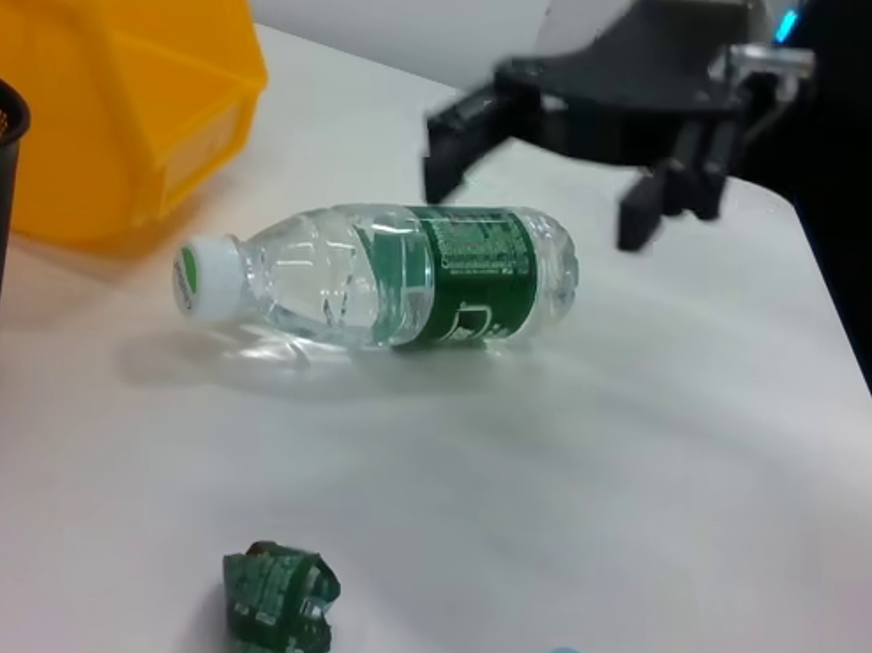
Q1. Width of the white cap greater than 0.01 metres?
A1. Yes.

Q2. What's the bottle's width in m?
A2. 0.058 metres.

